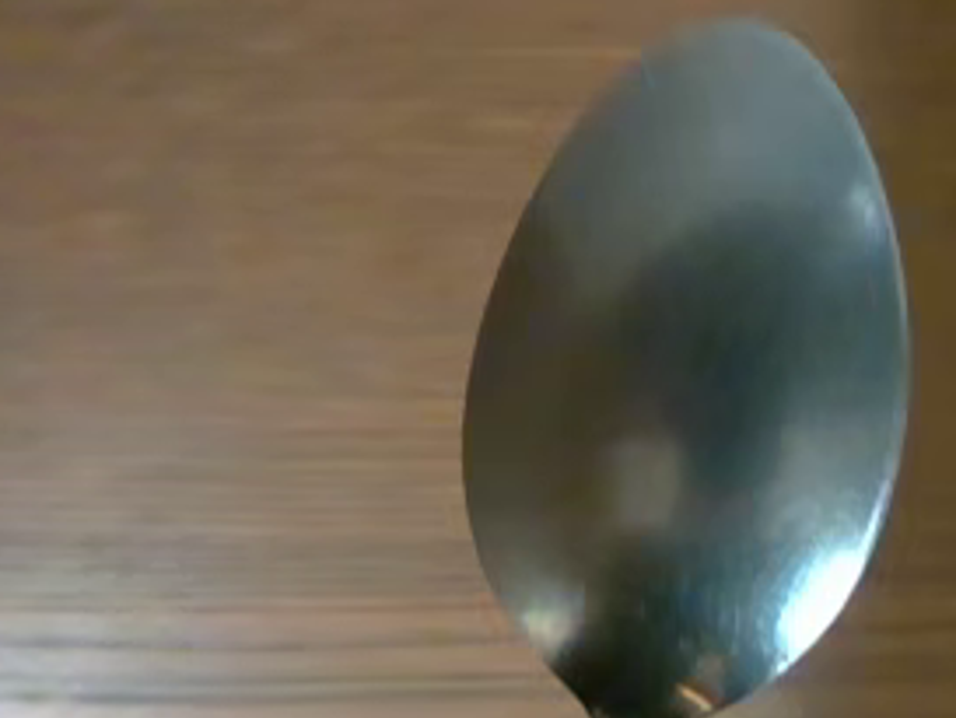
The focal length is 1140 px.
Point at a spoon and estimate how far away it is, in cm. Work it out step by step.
Location: (684, 418)
Edge pixels: (465, 465), (862, 565)
Size in pixels = √((862 - 465)² + (565 - 465)²) = 409 px
Actual size ≈ 2.8 cm
Distance from the camera = focal length × actual size / size in pixels = 1140 × 2.8 / 409 = 7.8 cm
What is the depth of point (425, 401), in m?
0.19
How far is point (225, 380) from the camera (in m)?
0.19
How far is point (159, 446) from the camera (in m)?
0.19
